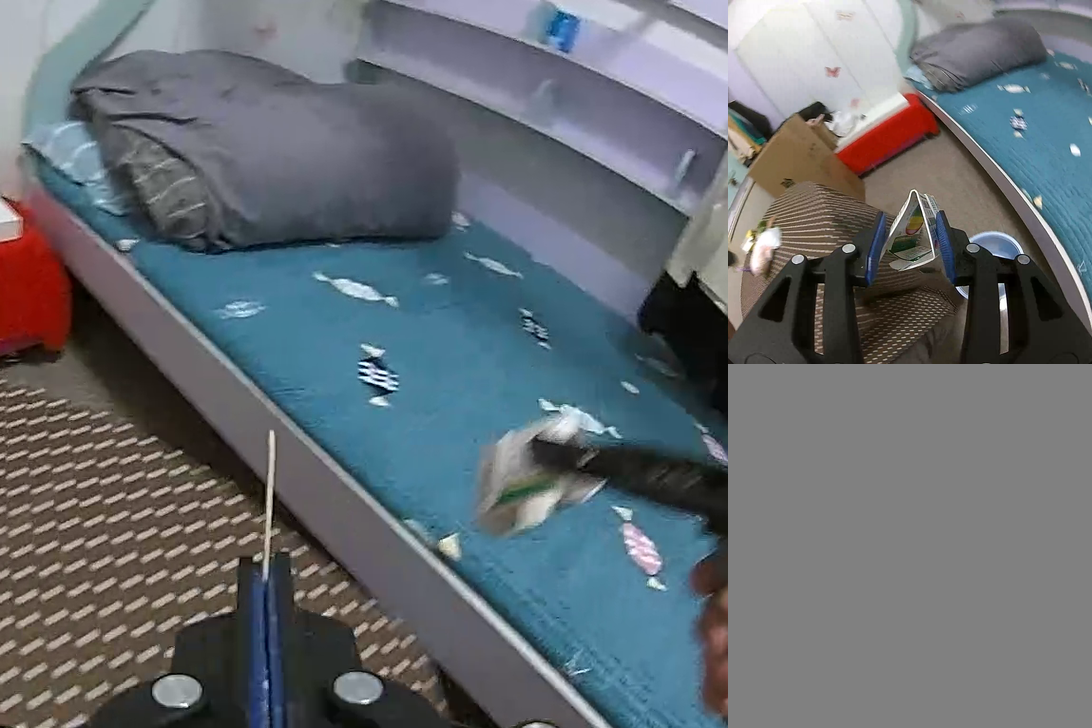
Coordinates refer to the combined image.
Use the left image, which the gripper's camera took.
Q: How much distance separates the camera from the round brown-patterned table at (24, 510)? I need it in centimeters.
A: 23.0
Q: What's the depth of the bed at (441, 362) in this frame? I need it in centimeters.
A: 104.6
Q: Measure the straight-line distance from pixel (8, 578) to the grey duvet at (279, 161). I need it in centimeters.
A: 105.5
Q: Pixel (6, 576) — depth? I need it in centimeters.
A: 20.0
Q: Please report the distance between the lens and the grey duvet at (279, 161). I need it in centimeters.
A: 112.9
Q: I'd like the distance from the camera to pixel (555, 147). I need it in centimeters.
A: 161.6
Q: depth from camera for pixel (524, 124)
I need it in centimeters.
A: 156.7
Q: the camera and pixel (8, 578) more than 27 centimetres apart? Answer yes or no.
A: No
